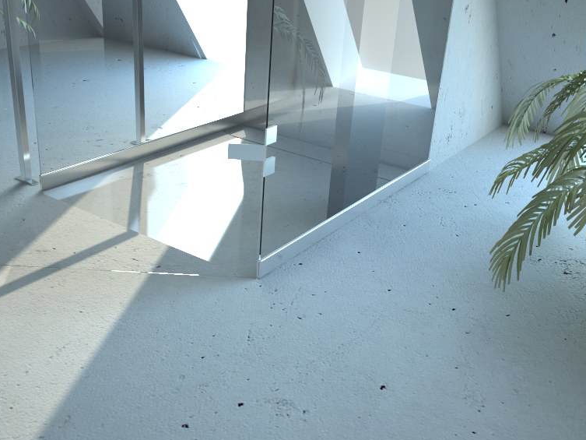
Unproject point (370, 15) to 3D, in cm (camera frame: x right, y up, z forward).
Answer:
(25, 64, 218)

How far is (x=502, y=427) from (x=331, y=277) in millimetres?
718

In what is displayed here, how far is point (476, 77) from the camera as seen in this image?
320cm

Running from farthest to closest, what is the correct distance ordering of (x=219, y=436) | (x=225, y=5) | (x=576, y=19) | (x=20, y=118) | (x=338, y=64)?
(x=576, y=19) > (x=338, y=64) > (x=20, y=118) > (x=225, y=5) > (x=219, y=436)

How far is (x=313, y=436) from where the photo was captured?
57.8 inches

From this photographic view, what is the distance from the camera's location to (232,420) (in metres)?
1.49

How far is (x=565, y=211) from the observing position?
175 cm

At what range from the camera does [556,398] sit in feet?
5.40

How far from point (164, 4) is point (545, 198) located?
1.10 metres

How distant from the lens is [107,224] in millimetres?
1982

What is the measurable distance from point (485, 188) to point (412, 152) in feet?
1.17

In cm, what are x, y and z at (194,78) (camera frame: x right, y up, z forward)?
(-26, 37, 181)

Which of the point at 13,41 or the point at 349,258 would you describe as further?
the point at 349,258

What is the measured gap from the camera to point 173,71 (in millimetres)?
1800

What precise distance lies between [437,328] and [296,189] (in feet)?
1.92

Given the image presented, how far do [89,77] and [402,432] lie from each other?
118 cm

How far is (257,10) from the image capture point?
1.74 m

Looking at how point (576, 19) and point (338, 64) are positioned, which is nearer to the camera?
point (338, 64)

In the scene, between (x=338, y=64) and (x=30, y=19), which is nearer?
(x=30, y=19)

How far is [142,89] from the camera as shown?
5.97ft

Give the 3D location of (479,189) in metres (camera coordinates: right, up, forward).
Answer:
(0.77, 0.13, 2.86)

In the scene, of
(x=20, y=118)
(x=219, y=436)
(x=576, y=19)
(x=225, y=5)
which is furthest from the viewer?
(x=576, y=19)

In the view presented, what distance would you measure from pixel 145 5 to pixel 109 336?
84 centimetres
